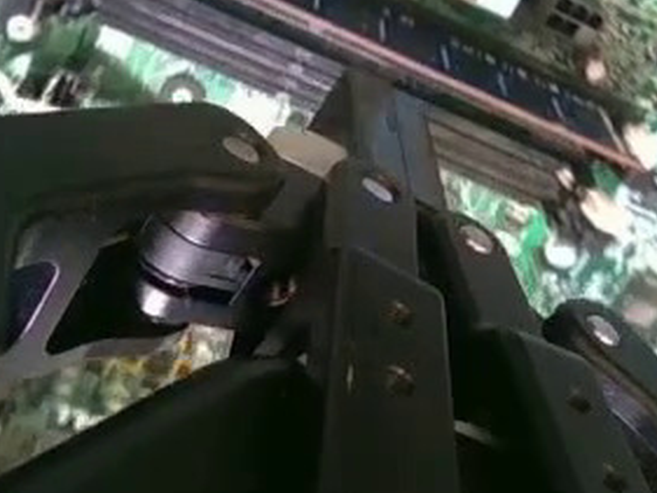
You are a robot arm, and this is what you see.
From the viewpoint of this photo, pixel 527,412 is 3.5 inches away.
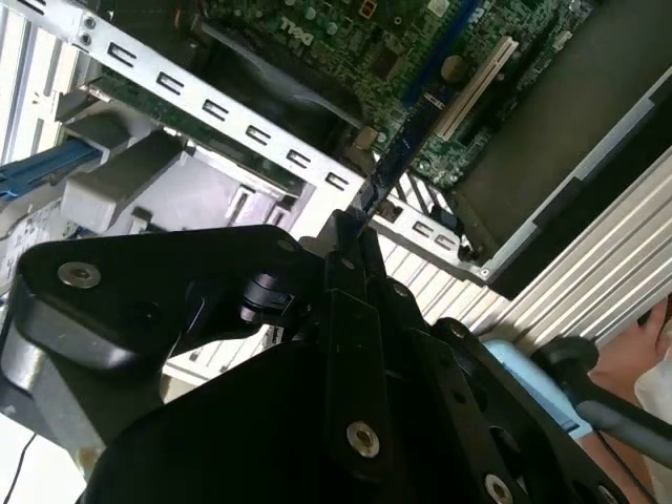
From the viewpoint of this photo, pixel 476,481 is 2.4 inches away.
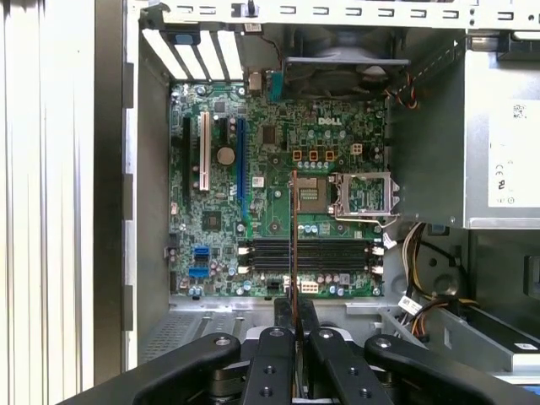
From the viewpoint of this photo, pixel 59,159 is 15.4 inches away.
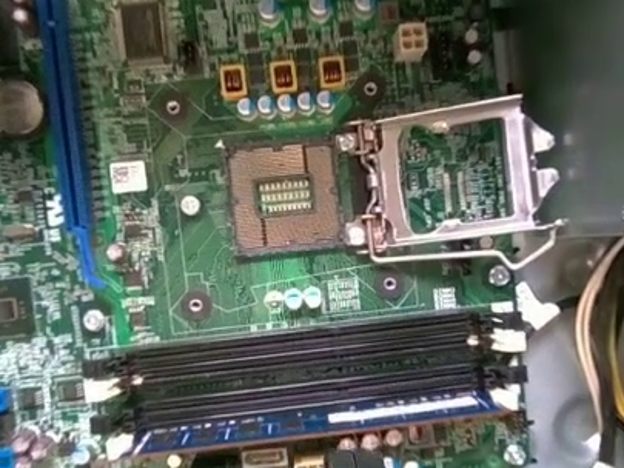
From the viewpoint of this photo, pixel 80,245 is 8.5 inches away.
